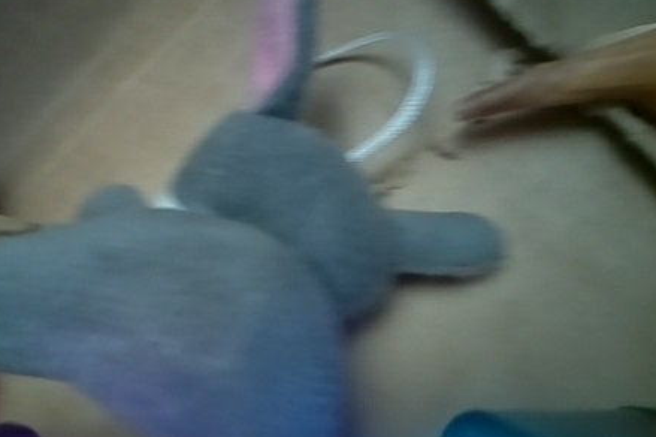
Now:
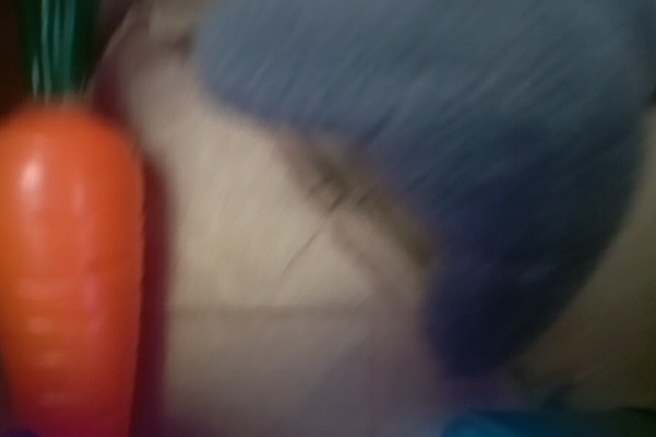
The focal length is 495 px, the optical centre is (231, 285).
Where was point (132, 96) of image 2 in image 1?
out of view
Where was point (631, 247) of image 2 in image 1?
[391, 423]
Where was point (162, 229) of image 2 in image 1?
out of view
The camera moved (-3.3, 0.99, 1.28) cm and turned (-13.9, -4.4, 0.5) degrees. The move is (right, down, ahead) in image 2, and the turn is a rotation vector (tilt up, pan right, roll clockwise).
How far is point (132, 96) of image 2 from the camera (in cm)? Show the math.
Match in image 1: out of view, so can't triangulate
Depth ≈ 10.1 cm
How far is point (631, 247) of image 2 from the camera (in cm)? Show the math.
Match in image 1: (391, 423)
Lens distortion: too large to triangulate
Depth ≈ 8.3 cm
